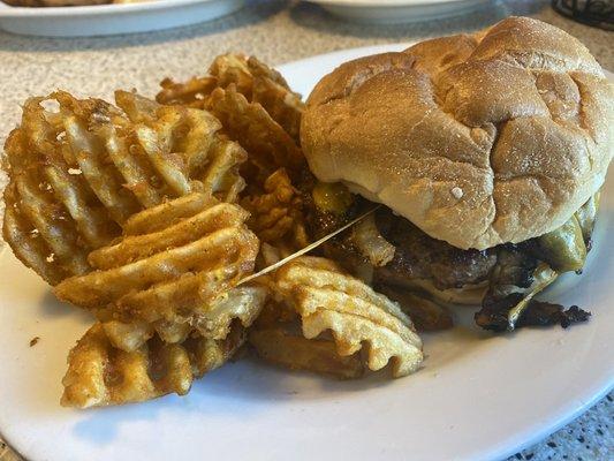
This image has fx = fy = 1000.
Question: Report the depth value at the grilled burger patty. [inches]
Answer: Around 13.9 inches

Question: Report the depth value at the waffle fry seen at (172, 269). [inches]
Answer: Around 12.0 inches

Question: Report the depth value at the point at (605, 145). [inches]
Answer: Around 13.3 inches

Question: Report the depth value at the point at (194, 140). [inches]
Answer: Around 13.7 inches

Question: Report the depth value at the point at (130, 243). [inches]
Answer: Around 12.4 inches

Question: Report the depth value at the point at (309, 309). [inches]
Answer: Around 12.3 inches

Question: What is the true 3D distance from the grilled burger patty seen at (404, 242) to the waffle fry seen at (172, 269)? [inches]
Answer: Around 3.5 inches

